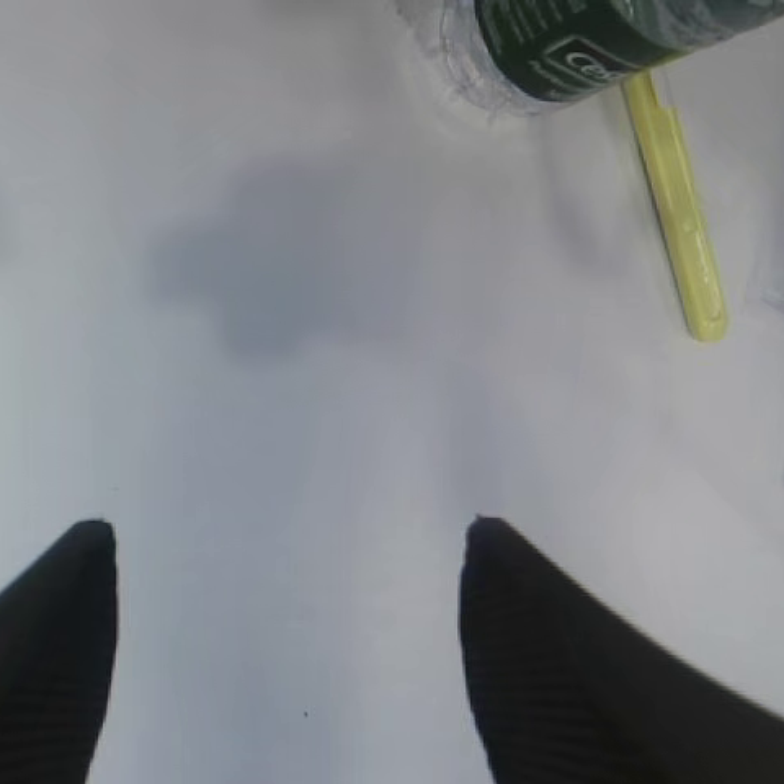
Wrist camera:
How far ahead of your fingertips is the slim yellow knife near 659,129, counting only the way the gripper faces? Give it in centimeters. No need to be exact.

Around 20 cm.

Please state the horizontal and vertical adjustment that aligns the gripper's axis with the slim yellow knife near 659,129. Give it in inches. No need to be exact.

5 in to the right, then 2 in up.

